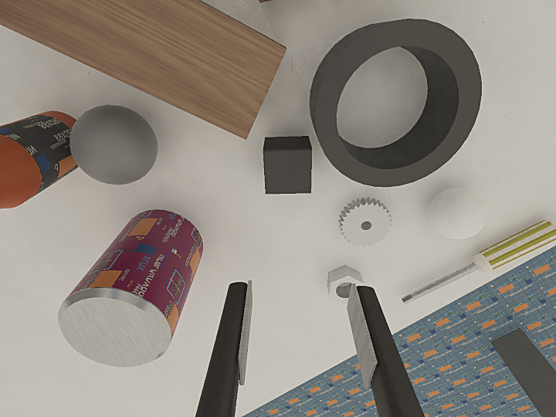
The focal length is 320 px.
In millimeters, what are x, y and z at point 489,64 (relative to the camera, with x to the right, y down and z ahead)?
(154, -105, 232)

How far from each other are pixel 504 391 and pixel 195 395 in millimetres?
2268

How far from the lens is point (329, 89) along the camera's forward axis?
19.6 cm

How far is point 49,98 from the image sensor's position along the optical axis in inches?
9.68

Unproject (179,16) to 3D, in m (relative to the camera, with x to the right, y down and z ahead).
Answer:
(-0.053, -0.103, 0.171)

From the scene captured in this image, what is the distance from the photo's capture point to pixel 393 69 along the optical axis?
0.768 feet

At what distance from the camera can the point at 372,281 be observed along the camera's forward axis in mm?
329

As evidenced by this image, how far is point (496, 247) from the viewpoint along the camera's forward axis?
11.69 inches

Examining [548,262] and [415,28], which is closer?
[415,28]

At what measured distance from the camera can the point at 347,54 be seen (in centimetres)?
18.7

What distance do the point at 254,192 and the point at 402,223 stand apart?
0.459 ft

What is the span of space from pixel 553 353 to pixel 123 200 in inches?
92.57

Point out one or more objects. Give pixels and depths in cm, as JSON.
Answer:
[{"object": "nut", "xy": [340, 277], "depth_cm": 30.7}, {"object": "bottle", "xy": [34, 156], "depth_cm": 20.3}, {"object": "gear", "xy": [368, 228], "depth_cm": 28.7}, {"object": "ball", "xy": [113, 144], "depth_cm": 20.8}, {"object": "block", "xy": [161, 51], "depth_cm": 17.9}, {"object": "cube", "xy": [287, 164], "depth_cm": 23.3}]

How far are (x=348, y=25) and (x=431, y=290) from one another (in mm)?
252

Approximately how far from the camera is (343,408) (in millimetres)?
2017

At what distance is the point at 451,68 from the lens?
190 millimetres

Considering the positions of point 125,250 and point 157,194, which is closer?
point 125,250

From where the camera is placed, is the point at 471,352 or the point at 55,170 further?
the point at 471,352
